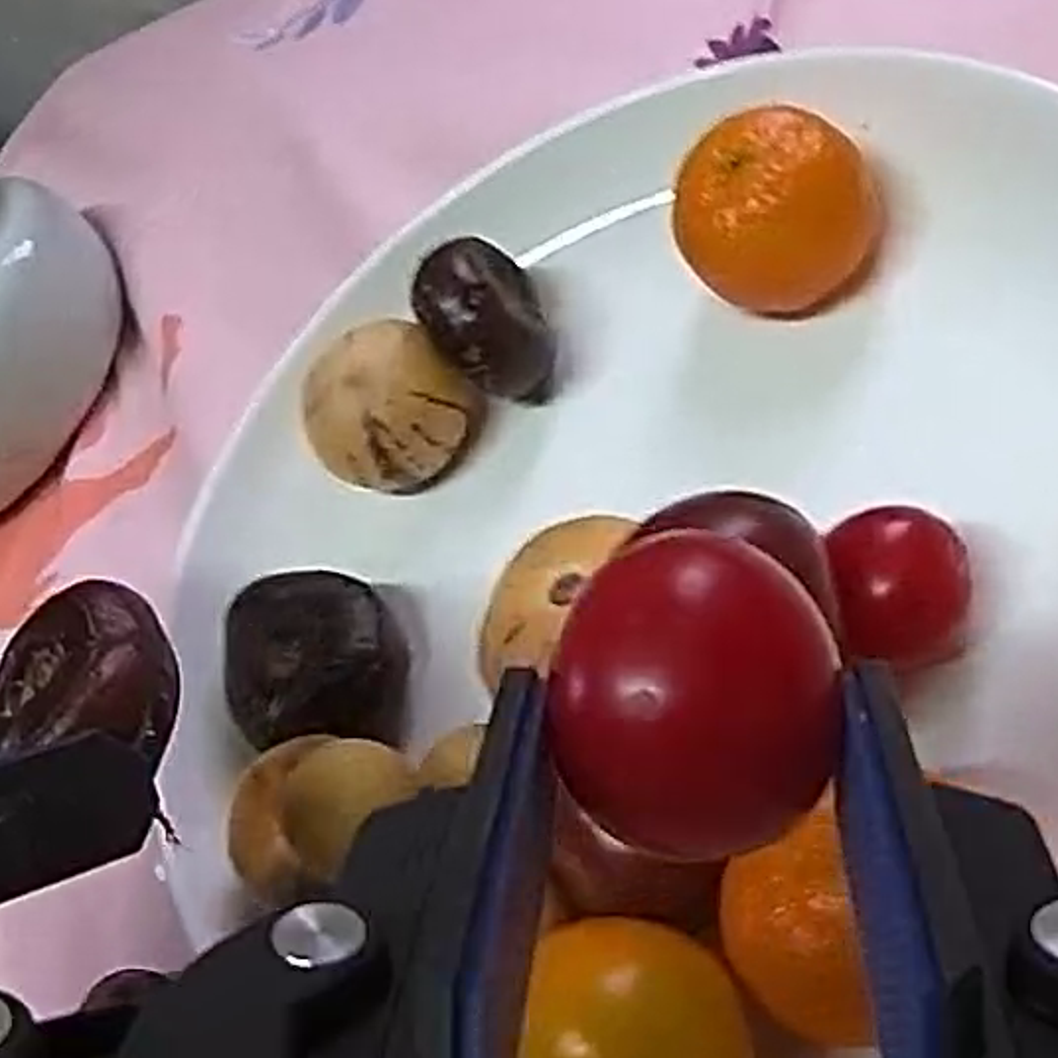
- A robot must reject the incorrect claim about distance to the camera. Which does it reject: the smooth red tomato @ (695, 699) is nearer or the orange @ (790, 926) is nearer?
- the orange is nearer
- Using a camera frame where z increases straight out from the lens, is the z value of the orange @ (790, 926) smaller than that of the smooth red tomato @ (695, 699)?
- no
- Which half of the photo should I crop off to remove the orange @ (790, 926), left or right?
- right
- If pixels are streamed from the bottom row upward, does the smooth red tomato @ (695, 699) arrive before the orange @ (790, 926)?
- no
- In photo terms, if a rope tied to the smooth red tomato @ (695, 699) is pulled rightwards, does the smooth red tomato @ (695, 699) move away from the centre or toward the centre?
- away from the centre
